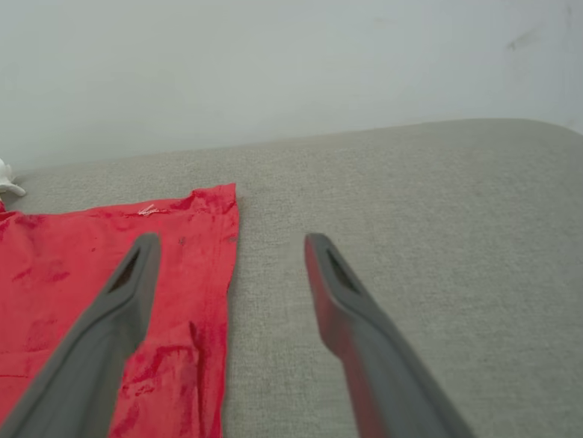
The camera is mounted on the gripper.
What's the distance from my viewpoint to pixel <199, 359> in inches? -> 7.7 in
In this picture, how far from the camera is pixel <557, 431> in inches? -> 7.2 in
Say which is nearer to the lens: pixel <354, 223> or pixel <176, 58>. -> pixel <354, 223>
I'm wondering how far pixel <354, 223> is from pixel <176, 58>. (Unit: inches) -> 14.7 in
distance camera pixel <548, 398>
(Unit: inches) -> 7.6 in
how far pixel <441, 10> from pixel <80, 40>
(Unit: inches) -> 19.0 in
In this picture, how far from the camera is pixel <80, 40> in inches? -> 18.2 in
